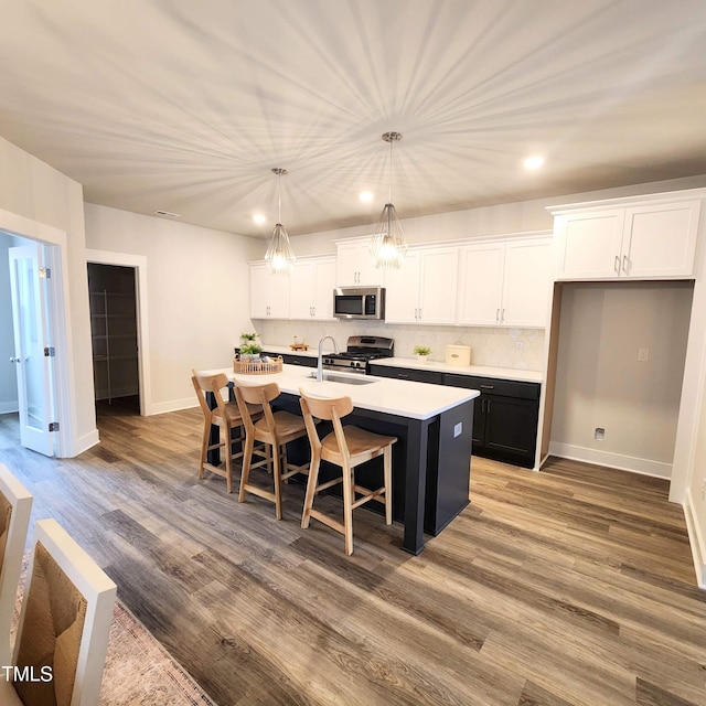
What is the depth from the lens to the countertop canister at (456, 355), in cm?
470.7
